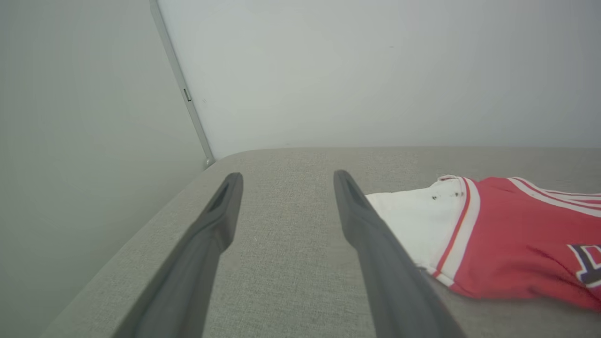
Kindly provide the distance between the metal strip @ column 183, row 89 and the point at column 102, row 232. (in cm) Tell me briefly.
~42.3 cm

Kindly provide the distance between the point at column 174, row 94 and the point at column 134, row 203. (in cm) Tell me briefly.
~31.3 cm

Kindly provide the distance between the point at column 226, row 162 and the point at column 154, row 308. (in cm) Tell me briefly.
~45.3 cm

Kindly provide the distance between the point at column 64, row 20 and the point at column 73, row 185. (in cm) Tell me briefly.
~30.2 cm

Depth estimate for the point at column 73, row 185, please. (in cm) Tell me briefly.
Approximately 41.1 cm.

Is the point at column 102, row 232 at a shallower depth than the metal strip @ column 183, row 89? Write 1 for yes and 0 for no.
1

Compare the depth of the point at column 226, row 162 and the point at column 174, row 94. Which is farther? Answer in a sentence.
It would be the point at column 174, row 94.

